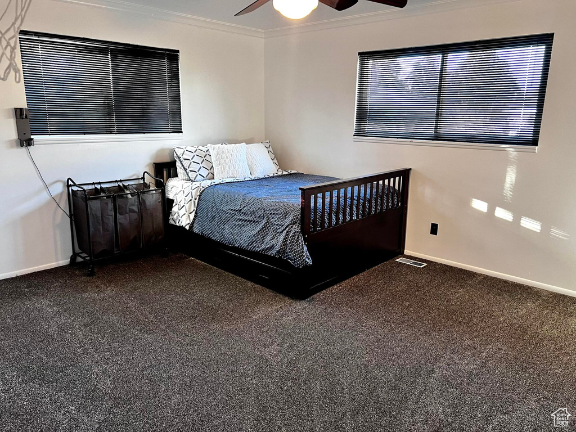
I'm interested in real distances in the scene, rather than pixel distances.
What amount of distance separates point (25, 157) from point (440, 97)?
11.1 ft

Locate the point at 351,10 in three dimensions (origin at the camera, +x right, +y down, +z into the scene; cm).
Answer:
(55, -178, 384)

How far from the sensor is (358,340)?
2586 millimetres

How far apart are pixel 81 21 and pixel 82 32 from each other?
81mm

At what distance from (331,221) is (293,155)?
181 centimetres

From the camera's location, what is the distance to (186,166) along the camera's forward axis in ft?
13.5

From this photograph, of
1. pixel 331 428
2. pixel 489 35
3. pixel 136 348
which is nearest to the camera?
pixel 331 428

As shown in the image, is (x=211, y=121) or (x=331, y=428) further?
(x=211, y=121)

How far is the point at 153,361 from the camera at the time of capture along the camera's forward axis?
2340 mm

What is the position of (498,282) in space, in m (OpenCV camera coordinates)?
(1.66, 0.52, 3.50)

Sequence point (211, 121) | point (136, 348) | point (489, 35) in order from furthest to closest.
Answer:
point (211, 121)
point (489, 35)
point (136, 348)

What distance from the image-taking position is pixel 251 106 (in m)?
4.97

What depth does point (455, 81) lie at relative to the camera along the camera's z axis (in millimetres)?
3605

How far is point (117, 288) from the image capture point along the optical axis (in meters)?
3.31

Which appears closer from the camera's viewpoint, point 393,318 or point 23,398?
point 23,398

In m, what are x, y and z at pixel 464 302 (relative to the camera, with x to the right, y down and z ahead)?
(1.24, 0.61, 3.11)

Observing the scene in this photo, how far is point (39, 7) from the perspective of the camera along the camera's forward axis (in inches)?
132

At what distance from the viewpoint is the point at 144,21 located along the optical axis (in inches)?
155

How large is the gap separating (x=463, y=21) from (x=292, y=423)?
317cm

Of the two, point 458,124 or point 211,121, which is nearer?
point 458,124

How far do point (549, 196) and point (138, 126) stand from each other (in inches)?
136

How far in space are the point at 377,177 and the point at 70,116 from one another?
102 inches

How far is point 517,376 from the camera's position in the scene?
224 centimetres
